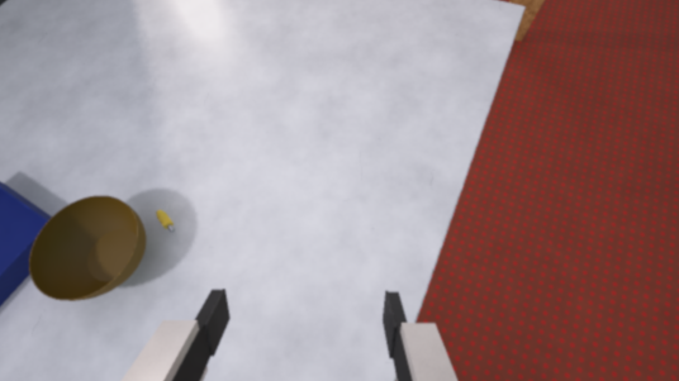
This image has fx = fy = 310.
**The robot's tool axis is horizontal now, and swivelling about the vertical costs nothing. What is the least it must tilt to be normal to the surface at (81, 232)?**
Approximately 39°

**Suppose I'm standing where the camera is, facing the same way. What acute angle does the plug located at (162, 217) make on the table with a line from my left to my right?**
Approximately 48°

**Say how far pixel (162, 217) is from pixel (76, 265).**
Approximately 4.6 in

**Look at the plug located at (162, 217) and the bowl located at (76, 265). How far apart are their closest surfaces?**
Approximately 0.8 in

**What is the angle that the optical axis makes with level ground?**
Approximately 64°

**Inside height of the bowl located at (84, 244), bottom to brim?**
Approximately 1.9 in

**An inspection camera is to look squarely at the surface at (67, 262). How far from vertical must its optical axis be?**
Approximately 50°

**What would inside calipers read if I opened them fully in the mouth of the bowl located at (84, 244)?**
Approximately 4.8 in

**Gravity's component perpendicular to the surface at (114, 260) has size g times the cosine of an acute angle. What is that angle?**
Approximately 0°

